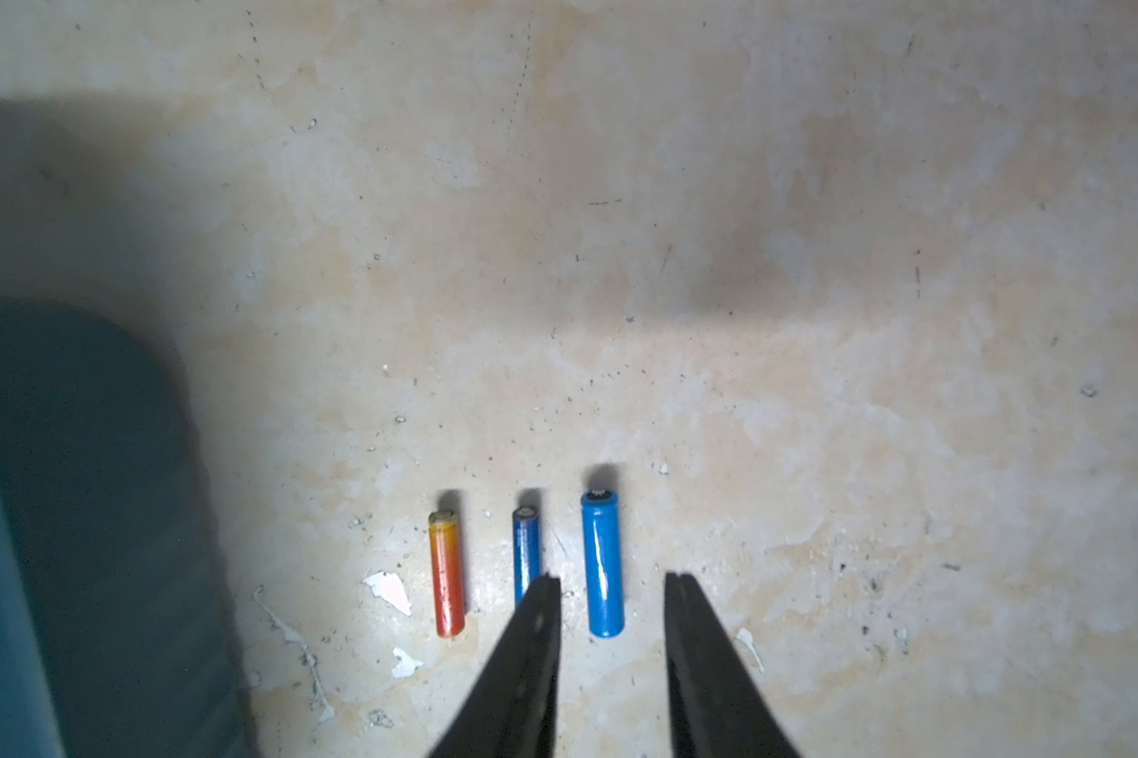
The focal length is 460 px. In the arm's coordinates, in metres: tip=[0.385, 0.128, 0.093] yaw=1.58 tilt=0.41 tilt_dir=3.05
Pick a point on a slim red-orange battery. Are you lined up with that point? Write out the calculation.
Slim red-orange battery: at (446, 547)
Spot straight below the gripper: (585, 472)
Offset right in the picture: about -0.050 m
Offset up in the picture: about -0.023 m
Picture right, in the arm's axes = (cos(yaw), sin(yaw)) = (cos(1.58), sin(1.58)) = (-0.009, 1.000)
Picture up, in the arm's axes = (-sin(yaw), cos(yaw)) = (-1.000, -0.009)
Move = offset right * picture right + offset up * picture up = -0.050 * (-0.009, 1.000) + (-0.023) * (-1.000, -0.009) = (0.023, -0.050) m
New position = tip + move = (0.385, 0.128) + (0.023, -0.050) = (0.408, 0.078) m
Length of the move = sqrt(0.023^2 + (-0.050)^2) = 0.055 m
Lined up (within 0.02 m)? 0.055 >= 0.02, so no
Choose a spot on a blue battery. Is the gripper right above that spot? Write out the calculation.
Blue battery: at (600, 515)
Spot straight below the gripper: (585, 472)
Offset right in the picture: about 0.006 m
Offset up in the picture: about -0.011 m
Picture right, in the arm's axes = (cos(yaw), sin(yaw)) = (cos(1.58), sin(1.58)) = (-0.009, 1.000)
Picture up, in the arm's axes = (-sin(yaw), cos(yaw)) = (-1.000, -0.009)
Move = offset right * picture right + offset up * picture up = 0.006 * (-0.009, 1.000) + (-0.011) * (-1.000, -0.009) = (0.011, 0.006) m
New position = tip + move = (0.385, 0.128) + (0.011, 0.006) = (0.396, 0.134) m
Length of the move = sqrt(0.011^2 + 0.006^2) = 0.013 m
Lined up (within 0.02 m)? 0.013 < 0.02, so yes
